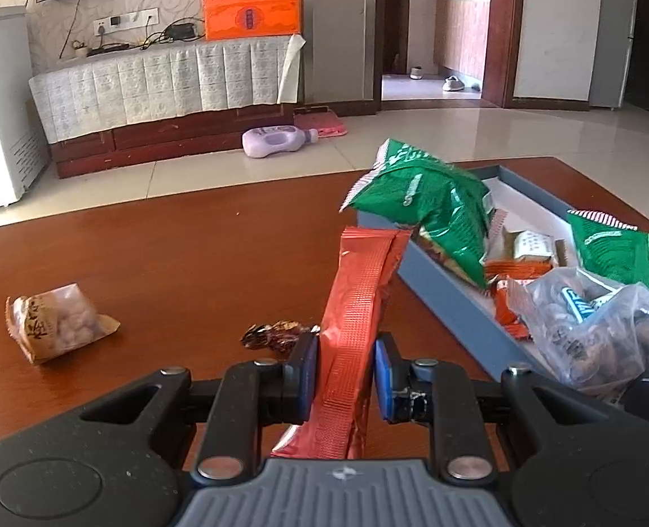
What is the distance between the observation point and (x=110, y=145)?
1654 millimetres

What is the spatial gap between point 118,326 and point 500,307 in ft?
0.868

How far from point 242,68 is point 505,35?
1.792m

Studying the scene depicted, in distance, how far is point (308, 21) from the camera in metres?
1.887

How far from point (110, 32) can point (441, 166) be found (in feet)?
6.860

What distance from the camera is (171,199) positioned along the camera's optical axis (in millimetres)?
438

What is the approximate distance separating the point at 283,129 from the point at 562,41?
2.173 meters

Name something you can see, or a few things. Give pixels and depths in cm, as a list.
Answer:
- long red snack stick (356, 308): 14.7 cm
- tan nut packet (54, 322): 24.3 cm
- blue tray (452, 294): 25.4 cm
- brown wooden table (150, 252): 35.8 cm
- dark wrapped candy (272, 333): 25.2 cm

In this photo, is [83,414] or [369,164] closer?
[83,414]

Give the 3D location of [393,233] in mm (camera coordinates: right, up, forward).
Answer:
(27, 12, 167)

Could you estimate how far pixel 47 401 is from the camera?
22.2 cm

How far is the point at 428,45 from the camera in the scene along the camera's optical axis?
3.360 m

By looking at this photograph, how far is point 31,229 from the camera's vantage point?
39.9cm

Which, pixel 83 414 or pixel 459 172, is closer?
pixel 83 414

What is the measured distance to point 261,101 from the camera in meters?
1.712

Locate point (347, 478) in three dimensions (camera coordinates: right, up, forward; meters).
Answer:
(0.003, -0.032, 0.057)

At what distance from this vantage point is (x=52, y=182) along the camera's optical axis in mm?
1640

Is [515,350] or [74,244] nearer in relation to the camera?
[515,350]
